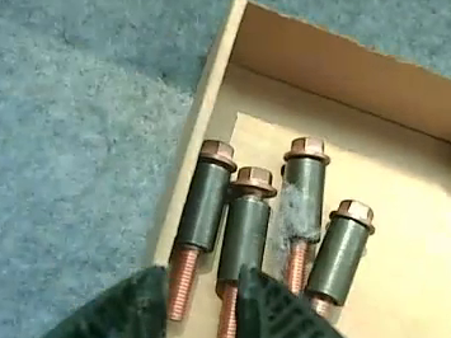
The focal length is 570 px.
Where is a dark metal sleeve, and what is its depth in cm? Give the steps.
Position in the image: (198, 228)
Edges: (194, 245), (214, 164)
Size in the image = sqrt((214 - 194)**2 + (245 - 164)**2) = 83 px
Physical size ~ 3.5 cm
Depth = focal length * physical size / size in the image = 570 * 3.5 / 83 = 24.0 cm
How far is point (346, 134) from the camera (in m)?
0.276
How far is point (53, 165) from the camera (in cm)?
24.0
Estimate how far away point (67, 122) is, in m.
0.246
